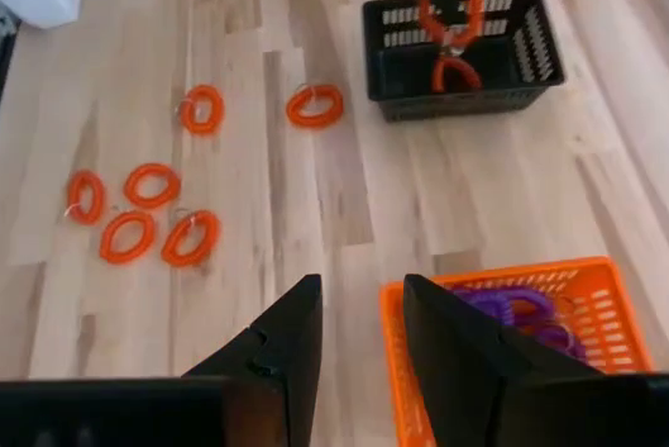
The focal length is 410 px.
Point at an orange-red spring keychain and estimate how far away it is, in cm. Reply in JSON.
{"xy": [202, 218], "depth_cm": 37.6}
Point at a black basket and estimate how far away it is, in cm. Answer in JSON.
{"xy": [512, 55], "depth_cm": 39.4}
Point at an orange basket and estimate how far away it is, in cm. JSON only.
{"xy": [582, 286], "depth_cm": 28.6}
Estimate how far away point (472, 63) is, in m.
0.400
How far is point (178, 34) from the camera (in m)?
0.476
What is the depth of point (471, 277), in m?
0.270
